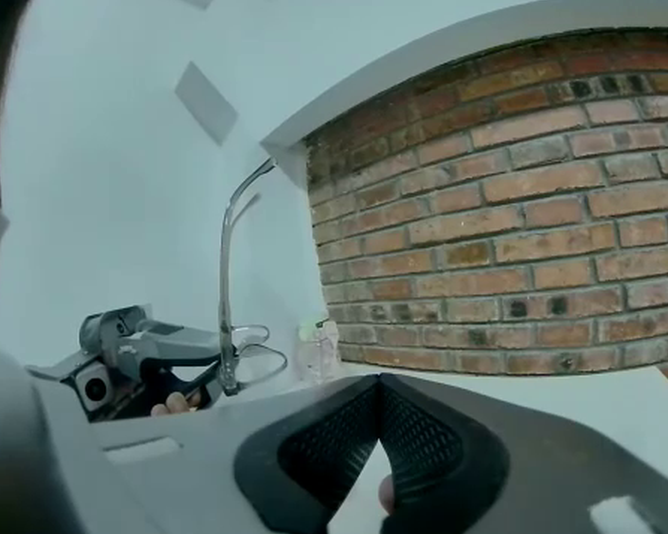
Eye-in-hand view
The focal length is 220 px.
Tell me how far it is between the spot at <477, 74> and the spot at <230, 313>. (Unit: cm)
79.7

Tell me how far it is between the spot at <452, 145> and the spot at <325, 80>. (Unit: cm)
31.6

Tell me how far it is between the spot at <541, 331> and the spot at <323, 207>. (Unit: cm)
62.9

